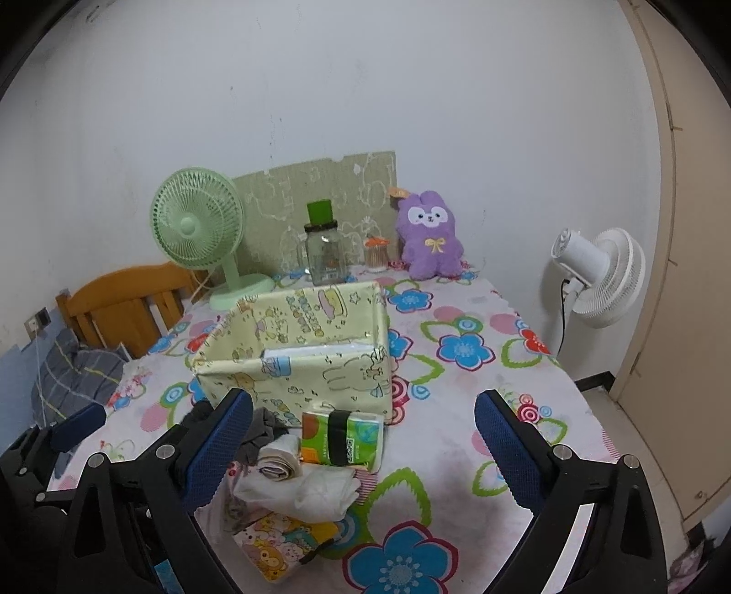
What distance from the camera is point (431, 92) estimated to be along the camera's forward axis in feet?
1.695

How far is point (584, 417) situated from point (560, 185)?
0.707 m

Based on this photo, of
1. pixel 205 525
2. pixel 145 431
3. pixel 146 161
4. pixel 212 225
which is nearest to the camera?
pixel 205 525

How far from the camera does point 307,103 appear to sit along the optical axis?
0.532 m

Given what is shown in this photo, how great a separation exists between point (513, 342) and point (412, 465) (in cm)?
24.1

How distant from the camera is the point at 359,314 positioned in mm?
373

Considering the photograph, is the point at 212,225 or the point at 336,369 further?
the point at 212,225

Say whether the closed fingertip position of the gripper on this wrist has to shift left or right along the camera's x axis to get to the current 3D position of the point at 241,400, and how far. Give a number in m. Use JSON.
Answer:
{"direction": "left", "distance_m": 0.048}

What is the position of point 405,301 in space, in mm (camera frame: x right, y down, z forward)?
(78, -21, 511)

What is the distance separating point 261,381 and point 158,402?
242 millimetres

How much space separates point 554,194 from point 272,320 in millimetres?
808

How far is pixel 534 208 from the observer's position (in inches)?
25.65

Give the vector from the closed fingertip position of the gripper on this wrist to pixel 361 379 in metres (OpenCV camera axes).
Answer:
(-0.003, 0.021, 0.110)

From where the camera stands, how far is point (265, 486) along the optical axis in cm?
17.1

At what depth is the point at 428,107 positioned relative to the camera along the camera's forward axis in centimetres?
53.8

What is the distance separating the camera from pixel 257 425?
23.1cm

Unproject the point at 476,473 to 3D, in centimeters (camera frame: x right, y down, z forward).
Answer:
(10.1, 14.4, 20.8)

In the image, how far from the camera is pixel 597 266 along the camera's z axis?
522mm

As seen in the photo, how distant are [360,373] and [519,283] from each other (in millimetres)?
724

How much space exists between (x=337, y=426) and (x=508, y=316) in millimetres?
340

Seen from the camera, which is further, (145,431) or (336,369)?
(145,431)

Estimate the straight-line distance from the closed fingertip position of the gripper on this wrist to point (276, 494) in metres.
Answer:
0.119

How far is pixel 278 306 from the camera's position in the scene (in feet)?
1.219

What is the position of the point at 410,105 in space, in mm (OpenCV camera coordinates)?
(115, -501, 537)

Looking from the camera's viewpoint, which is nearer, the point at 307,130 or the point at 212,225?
the point at 212,225

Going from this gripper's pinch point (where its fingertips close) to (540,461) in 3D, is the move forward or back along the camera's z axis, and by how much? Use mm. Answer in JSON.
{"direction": "back", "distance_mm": 68}

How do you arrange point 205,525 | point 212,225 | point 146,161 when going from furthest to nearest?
point 146,161 → point 212,225 → point 205,525
